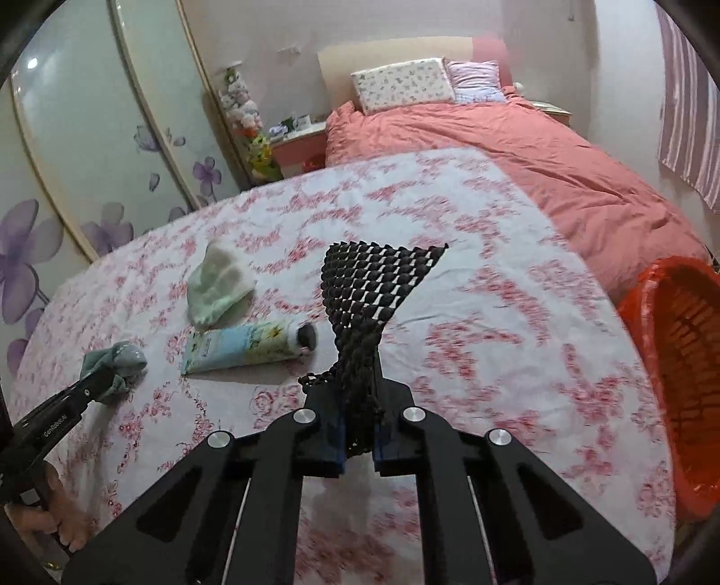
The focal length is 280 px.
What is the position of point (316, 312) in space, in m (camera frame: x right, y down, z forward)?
(-0.032, 0.014, 0.197)

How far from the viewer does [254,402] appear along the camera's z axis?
0.157 metres

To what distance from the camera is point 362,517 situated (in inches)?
4.05

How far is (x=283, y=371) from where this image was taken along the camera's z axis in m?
0.169

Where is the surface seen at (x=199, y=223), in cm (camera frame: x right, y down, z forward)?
(-24.2, -10.3, 35.8)

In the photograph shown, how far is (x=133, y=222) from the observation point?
0.944 meters

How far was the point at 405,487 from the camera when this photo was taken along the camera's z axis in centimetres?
11.1

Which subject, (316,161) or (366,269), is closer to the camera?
(366,269)

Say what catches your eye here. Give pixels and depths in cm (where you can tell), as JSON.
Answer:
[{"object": "light blue tube", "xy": [250, 346], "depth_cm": 16.4}, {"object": "pale green sock", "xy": [218, 284], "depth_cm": 21.8}, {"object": "black mesh net", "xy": [374, 288]}, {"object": "orange-lined trash basket", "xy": [676, 360]}, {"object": "coral duvet", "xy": [517, 152], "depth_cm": 90.4}]

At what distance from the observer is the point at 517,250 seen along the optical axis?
199 millimetres

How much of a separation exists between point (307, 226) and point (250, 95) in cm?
215.0

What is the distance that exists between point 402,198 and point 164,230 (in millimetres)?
413

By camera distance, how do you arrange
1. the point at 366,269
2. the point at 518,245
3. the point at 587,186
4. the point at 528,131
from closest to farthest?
the point at 366,269, the point at 518,245, the point at 587,186, the point at 528,131

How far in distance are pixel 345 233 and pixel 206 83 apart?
226.2 centimetres

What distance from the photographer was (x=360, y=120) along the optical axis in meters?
1.447

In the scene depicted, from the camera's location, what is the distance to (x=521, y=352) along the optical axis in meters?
0.145

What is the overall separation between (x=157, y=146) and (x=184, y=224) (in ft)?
4.268

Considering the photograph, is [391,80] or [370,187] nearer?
[370,187]
